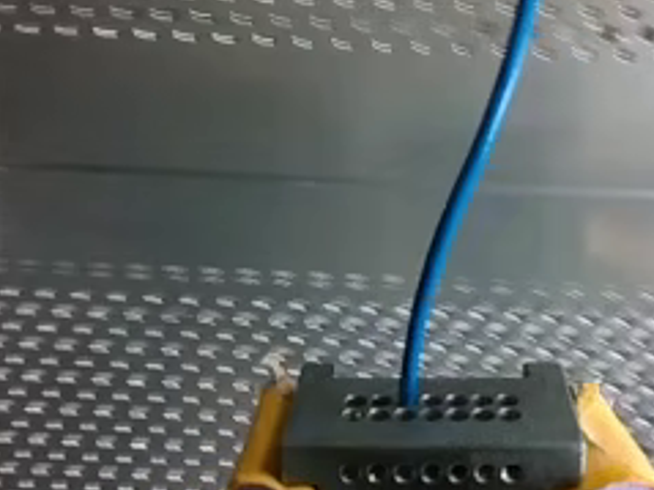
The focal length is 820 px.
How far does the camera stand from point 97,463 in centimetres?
49.9

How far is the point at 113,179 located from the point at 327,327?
138mm

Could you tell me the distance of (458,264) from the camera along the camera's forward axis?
1.449 ft

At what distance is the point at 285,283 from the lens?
457 mm

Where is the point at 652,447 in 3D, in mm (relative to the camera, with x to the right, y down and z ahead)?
(187, 116, 453)

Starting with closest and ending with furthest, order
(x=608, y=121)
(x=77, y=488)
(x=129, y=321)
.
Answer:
(x=608, y=121), (x=129, y=321), (x=77, y=488)

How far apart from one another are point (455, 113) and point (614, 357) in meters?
0.161

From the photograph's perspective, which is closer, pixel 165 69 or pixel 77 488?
pixel 165 69

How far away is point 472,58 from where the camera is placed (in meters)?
0.416

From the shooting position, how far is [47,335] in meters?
0.483

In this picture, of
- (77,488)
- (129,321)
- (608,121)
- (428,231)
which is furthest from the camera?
(77,488)

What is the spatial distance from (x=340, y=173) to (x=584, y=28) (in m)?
0.143

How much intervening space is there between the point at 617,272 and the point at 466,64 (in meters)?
0.137

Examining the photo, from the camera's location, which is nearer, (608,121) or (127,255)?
(608,121)

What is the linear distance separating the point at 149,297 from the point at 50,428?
104 mm

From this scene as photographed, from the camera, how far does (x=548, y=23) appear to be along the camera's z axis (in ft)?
1.335

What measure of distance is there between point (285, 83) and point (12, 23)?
0.458ft

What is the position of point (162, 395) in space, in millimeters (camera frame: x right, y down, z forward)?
(-94, 87, 483)

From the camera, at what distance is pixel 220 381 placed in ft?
1.563

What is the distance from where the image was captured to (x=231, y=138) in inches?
17.41

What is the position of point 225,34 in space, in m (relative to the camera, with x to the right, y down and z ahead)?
(-0.050, -0.105, 0.430)

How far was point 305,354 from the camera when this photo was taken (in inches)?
18.34
